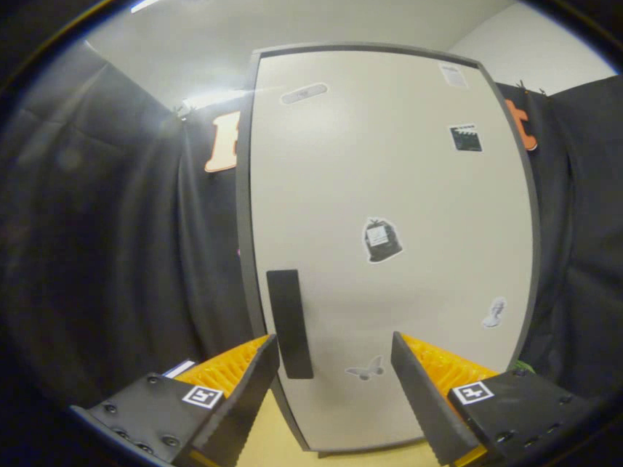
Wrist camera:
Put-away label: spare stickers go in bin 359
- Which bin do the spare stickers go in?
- Bin 359
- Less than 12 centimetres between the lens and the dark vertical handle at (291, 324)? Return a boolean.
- False
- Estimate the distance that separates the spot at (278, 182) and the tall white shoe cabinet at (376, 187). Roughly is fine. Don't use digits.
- Ten centimetres
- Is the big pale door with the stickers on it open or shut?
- It looks shut.
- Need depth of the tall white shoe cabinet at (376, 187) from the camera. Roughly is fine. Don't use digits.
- Twenty-three centimetres
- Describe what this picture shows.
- Two orange and black gripper fingers are in front of a tall off-white door with a dark handle and several grey stickers, with black cloth hanging on both sides.
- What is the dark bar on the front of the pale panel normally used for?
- It is a handle, used to pull the door open.
